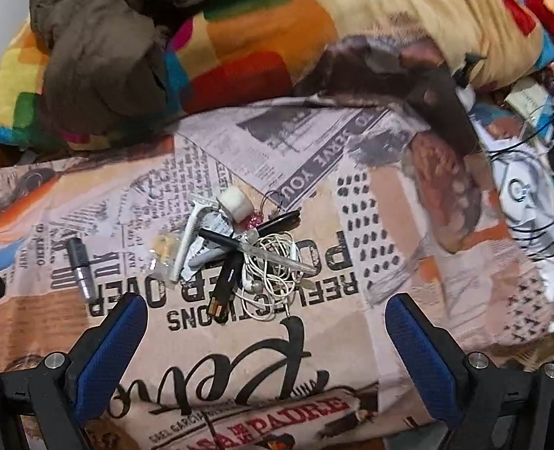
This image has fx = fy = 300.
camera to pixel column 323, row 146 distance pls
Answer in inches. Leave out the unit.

14.2

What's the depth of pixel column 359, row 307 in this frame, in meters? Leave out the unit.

0.297

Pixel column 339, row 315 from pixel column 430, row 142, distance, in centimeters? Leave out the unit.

28.8

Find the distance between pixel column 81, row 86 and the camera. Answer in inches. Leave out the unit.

11.2

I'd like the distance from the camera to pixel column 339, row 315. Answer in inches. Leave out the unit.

11.7

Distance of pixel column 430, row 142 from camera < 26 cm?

no

